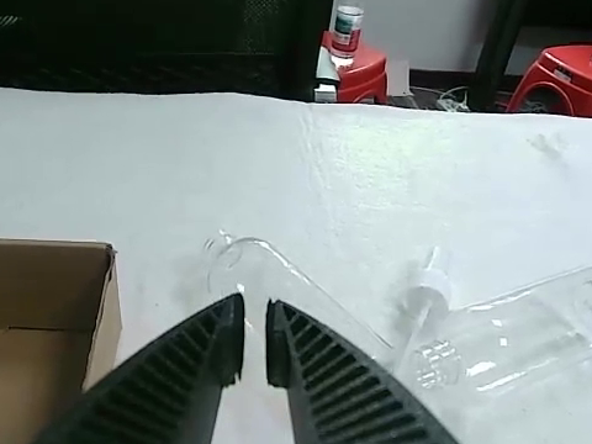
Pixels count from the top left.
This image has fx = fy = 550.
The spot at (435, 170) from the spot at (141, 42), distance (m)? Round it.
Best guess: 0.41 metres.

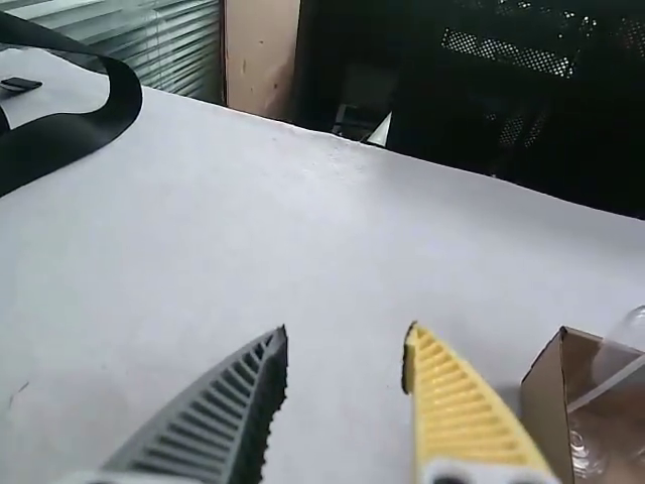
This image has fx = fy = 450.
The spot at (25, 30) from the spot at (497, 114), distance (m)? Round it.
Best guess: 0.51 metres.

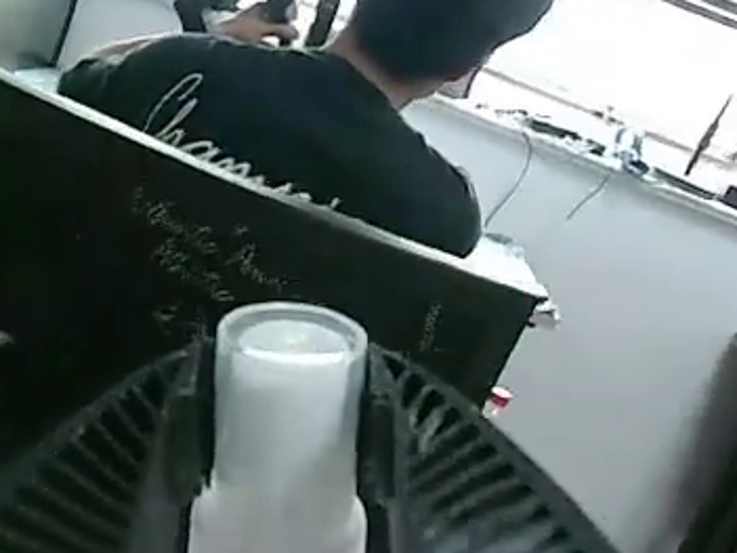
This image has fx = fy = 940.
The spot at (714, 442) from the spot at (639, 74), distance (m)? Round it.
Best guess: 0.81 metres.

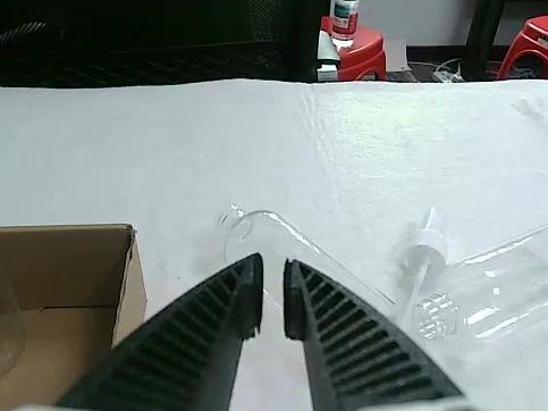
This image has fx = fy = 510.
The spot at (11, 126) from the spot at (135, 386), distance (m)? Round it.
Best guess: 0.37 metres.

